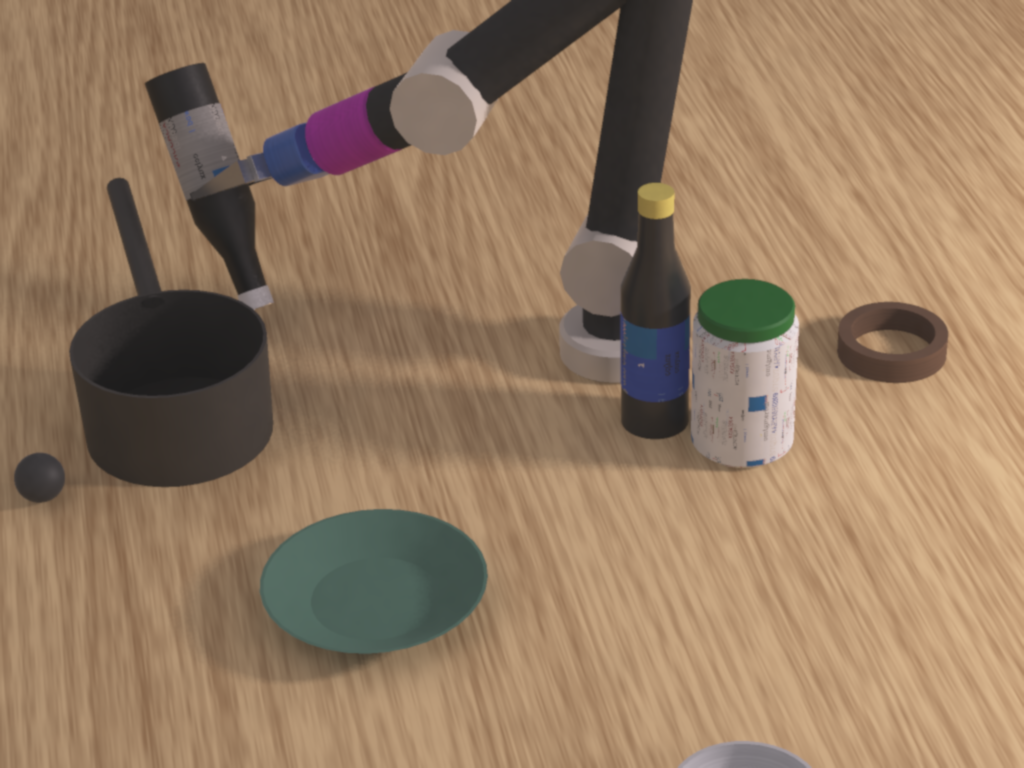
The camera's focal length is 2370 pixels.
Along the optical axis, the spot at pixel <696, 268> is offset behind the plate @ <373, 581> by 0.39 m.
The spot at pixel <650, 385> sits 2.03 m from the camera.
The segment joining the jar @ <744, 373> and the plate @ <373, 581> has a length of 0.35 m.
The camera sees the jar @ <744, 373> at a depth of 1.96 m.
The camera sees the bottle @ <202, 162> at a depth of 2.18 m.
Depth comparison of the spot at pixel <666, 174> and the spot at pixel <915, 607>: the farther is the spot at pixel <666, 174>.
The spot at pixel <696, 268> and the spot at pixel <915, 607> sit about 0.54 m from each other.
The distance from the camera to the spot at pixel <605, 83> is 2.62 m.
